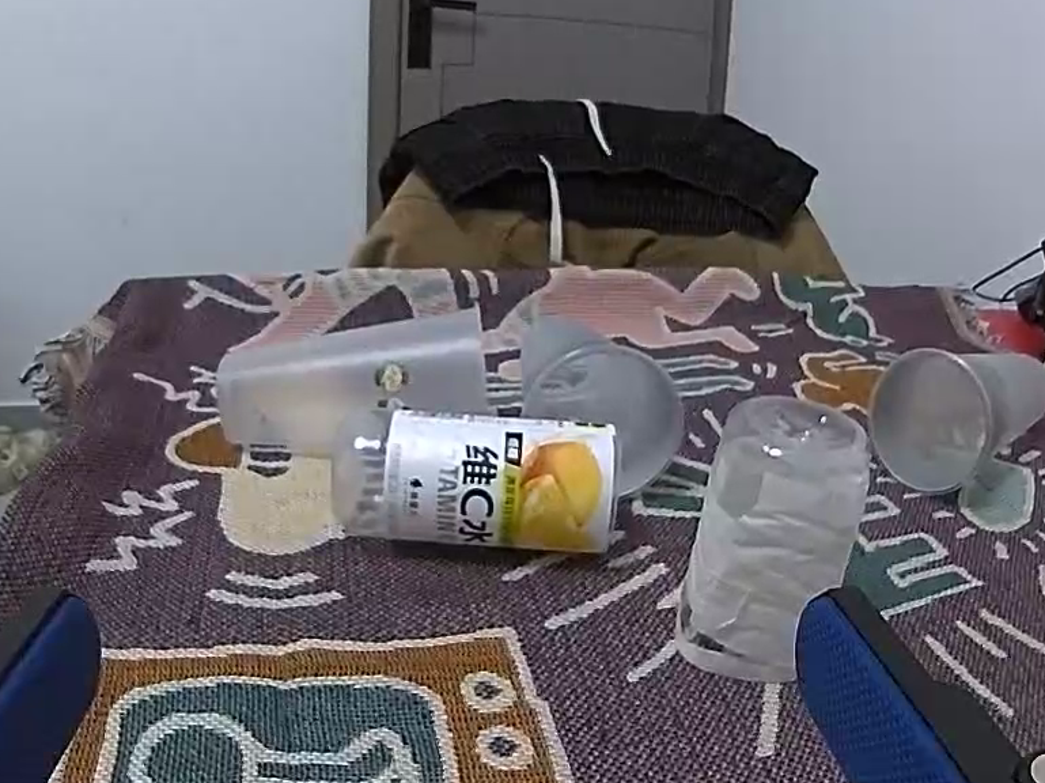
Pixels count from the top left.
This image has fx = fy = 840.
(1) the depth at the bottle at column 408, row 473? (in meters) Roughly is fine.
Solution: About 0.37 m
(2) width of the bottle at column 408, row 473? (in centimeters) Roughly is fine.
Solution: About 6 cm
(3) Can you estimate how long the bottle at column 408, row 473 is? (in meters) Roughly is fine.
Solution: About 0.13 m
